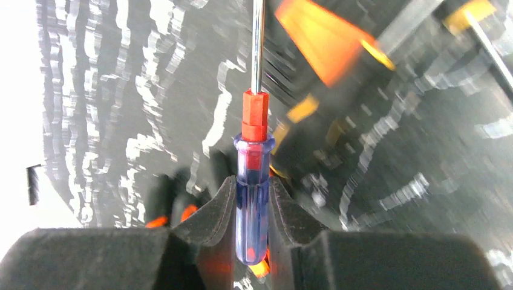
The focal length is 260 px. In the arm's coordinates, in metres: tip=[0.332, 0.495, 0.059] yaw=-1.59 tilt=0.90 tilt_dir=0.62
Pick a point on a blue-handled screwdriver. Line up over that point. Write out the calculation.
Blue-handled screwdriver: pixel (252, 164)
Spot straight below the gripper: (284, 167)
Offset right in the image: about 0.011 m (as if seen from straight overhead; perspective puts the point's pixel left of the landing spot)
Offset up in the image: about 0.015 m
Image right, in the arm's axes = (cos(yaw), sin(yaw)) = (cos(-1.59), sin(-1.59)) = (-0.019, -1.000)
Image up, in the arm's axes = (-sin(yaw), cos(yaw)) = (1.000, -0.019)
Move = offset right * image right + offset up * image up = 0.011 * (-0.019, -1.000) + 0.015 * (1.000, -0.019) = (0.015, -0.011) m
Goal = tip + move = (0.332, 0.495) + (0.015, -0.011) = (0.347, 0.484) m
Distance to move = sqrt(0.015^2 + (-0.011)^2) = 0.019 m
Lined up before the move (within 0.02 m)? 0.019 < 0.02, so yes
